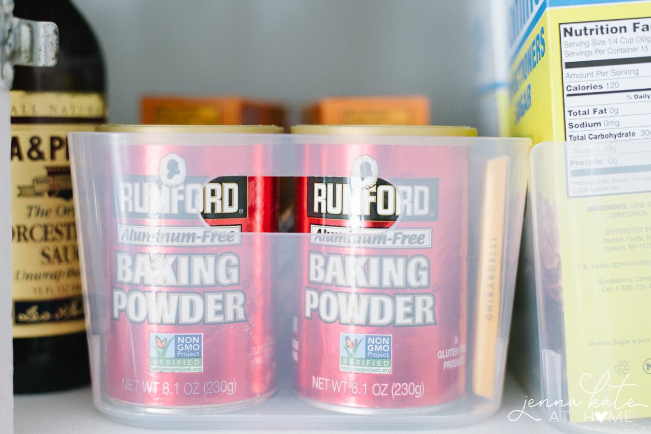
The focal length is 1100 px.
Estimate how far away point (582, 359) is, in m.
0.391
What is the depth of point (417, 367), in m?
0.402
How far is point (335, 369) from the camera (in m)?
0.403
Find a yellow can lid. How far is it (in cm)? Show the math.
Location: (385, 130)
Endpoints: (290, 130), (476, 131)
Size in pixels = sqrt((476 - 290)^2 + (131 - 130)^2) = 186 px
Real size ≈ 6.8 cm
Distance = focal length * real size / size in pixels = 1100 * 6.8 / 186 = 40.2 cm
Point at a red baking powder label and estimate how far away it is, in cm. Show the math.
Location: (187, 282)
Endpoints: (181, 148), (191, 405)
Size in pixels = sqrt((191 - 181)^2 + (405 - 148)^2) = 257 px
Real size ≈ 9.4 cm
Distance = focal length * real size / size in pixels = 1100 * 9.4 / 257 = 40.2 cm
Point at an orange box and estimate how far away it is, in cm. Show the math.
Location: (209, 111)
Endpoints: (140, 108), (284, 114)
Size in pixels = sqrt((284 - 140)^2 + (114 - 108)^2) = 144 px
Real size ≈ 6.2 cm
Distance = focal length * real size / size in pixels = 1100 * 6.2 / 144 = 47.4 cm
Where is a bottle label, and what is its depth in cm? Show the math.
Location: (46, 211)
Endpoints: (41, 336), (49, 92)
Size in pixels = sqrt((49 - 41)^2 + (336 - 92)^2) = 244 px
Real size ≈ 9.8 cm
Distance = focal length * real size / size in pixels = 1100 * 9.8 / 244 = 44.2 cm
